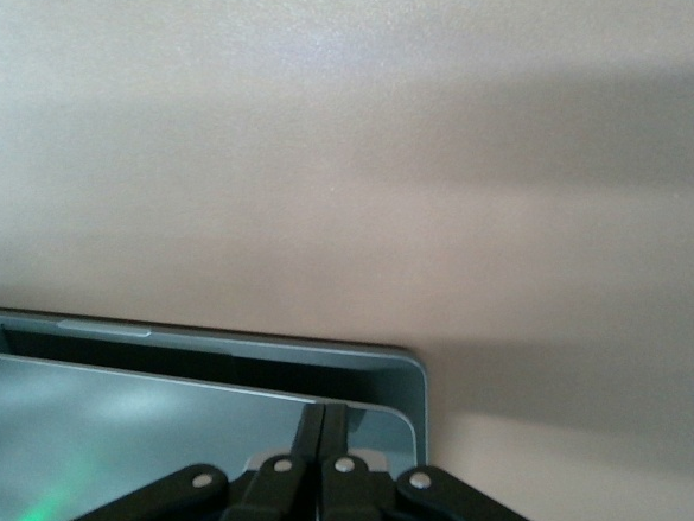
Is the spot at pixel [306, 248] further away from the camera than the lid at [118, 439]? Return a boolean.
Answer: false
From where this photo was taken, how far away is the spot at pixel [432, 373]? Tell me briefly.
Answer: Close to 0.181 m.
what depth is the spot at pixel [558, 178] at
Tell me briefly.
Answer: Its depth is about 0.140 m.
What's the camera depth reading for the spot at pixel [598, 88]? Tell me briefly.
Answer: 0.128 m.
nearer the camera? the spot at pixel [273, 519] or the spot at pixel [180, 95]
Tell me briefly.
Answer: Pretty sure it's the spot at pixel [273, 519].
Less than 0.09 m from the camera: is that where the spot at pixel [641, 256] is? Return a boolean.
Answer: false
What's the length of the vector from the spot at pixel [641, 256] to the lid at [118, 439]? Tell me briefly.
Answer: roughly 0.256 m
